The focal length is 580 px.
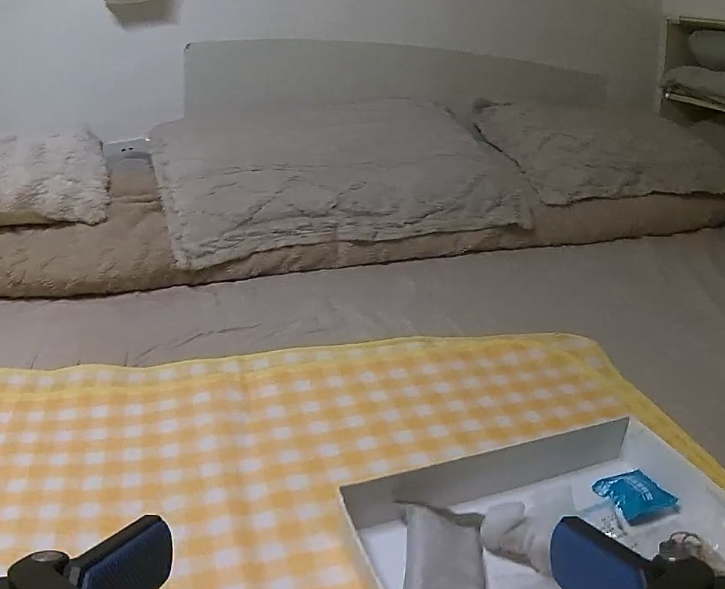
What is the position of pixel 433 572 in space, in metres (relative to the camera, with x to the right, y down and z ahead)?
(0.050, 0.190, 0.362)

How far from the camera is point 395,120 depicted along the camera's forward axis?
48.71 inches

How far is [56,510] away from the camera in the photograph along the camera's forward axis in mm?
441

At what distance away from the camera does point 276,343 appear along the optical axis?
758 mm

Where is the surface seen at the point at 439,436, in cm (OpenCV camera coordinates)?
(8.0, 14.6, 57.8)

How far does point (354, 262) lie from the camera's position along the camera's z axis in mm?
1044

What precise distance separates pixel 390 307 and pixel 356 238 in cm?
21.2

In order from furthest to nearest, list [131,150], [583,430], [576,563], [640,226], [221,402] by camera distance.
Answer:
[640,226], [131,150], [221,402], [583,430], [576,563]

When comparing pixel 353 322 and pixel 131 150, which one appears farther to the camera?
pixel 131 150

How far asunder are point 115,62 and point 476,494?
1157 mm

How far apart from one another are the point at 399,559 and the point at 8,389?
19.88 inches

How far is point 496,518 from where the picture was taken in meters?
0.416

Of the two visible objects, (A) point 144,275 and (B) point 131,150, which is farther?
(B) point 131,150

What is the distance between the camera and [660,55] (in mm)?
1567

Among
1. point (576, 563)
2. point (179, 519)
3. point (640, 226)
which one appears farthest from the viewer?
point (640, 226)

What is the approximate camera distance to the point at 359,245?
1.043 meters

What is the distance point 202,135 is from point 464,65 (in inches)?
27.91

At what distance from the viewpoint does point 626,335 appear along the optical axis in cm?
81.8

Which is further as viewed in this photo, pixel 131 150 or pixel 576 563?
pixel 131 150

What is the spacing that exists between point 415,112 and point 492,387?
0.812 metres

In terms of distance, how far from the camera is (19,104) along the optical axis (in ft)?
3.547

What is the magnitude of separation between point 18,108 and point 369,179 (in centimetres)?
80.9

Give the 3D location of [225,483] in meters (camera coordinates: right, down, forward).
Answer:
(-0.129, 0.173, 0.503)
